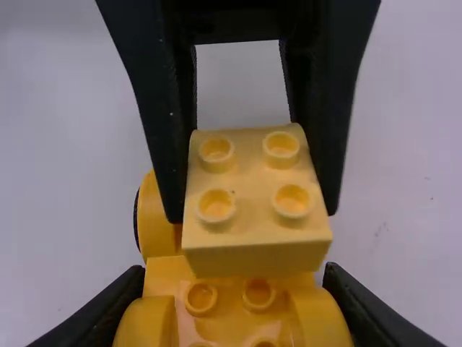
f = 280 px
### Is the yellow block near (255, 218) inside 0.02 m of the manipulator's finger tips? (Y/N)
N

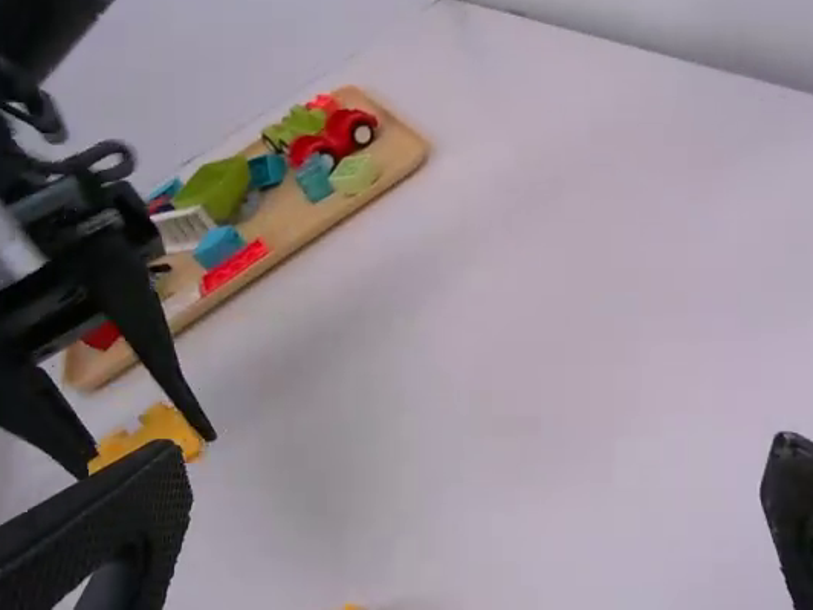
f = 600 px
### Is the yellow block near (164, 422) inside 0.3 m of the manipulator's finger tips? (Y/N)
Y

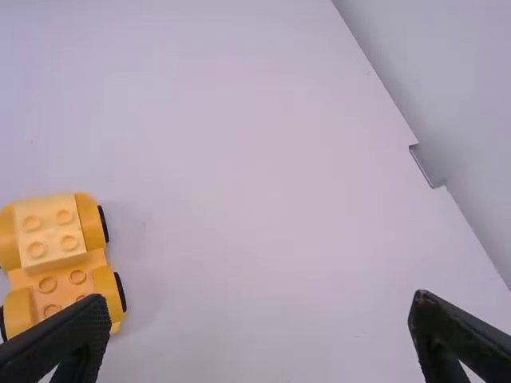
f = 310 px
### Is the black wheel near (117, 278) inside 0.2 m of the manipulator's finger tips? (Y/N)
Y

